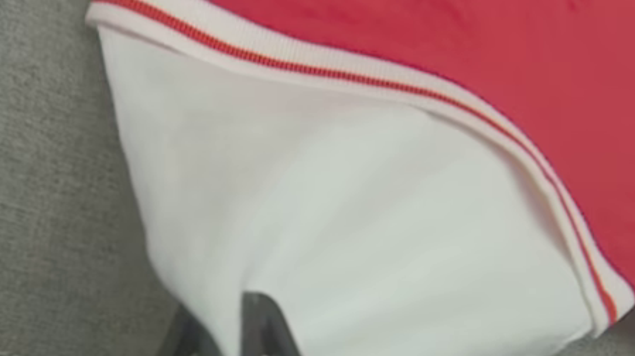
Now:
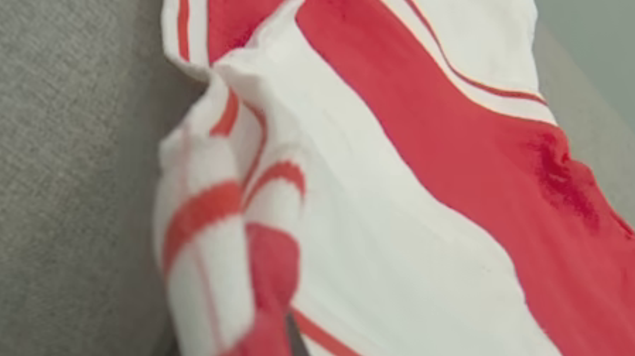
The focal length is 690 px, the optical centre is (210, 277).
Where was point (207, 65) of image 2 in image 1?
out of view
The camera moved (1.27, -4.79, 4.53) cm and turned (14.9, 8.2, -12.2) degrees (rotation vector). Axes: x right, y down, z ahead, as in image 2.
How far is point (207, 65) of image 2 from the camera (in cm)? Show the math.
Match in image 1: out of view, so can't triangulate
Depth by eye ≈ 18.1 cm
